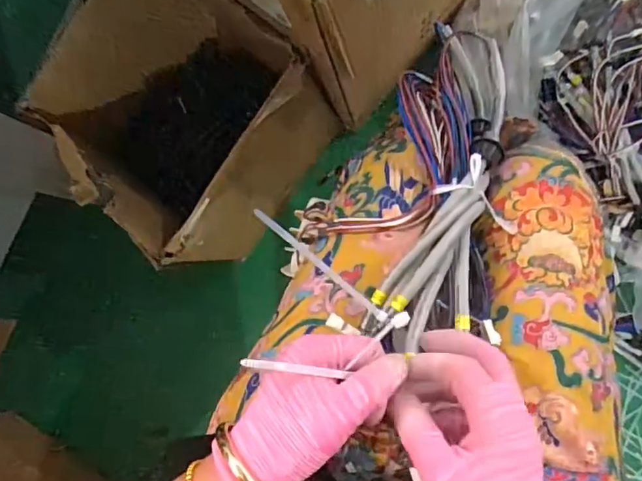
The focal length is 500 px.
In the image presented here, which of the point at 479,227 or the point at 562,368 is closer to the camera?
the point at 562,368

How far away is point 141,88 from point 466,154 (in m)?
0.67

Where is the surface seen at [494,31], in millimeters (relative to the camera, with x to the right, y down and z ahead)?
(281, -336, 832)

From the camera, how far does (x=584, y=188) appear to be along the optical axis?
0.45 m

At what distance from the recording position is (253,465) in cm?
27.4

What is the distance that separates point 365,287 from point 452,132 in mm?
163

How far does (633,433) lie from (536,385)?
2.134ft

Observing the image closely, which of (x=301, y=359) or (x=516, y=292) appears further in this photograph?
(x=516, y=292)

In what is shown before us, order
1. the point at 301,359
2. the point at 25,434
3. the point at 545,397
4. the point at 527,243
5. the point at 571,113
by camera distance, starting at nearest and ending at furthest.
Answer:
the point at 301,359 → the point at 545,397 → the point at 527,243 → the point at 571,113 → the point at 25,434

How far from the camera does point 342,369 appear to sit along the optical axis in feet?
0.97

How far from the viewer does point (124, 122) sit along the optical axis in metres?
0.91

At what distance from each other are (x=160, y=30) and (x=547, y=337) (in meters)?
0.82

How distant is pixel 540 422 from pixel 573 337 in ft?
0.24

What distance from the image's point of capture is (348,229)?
46.9 cm

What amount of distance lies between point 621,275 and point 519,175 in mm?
534

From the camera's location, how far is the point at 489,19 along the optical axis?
83.1 cm

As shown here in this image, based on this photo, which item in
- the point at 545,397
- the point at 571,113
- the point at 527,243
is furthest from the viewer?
the point at 571,113

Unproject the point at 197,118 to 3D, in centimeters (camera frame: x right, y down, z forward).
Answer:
(-24.0, -23.4, 99.3)

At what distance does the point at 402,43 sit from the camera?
0.76 m

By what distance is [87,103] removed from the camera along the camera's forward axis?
33.72 inches

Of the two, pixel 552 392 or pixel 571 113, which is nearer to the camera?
pixel 552 392

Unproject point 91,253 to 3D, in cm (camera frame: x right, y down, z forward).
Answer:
(-45.7, 2.7, 100.6)

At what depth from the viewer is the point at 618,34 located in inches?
31.55
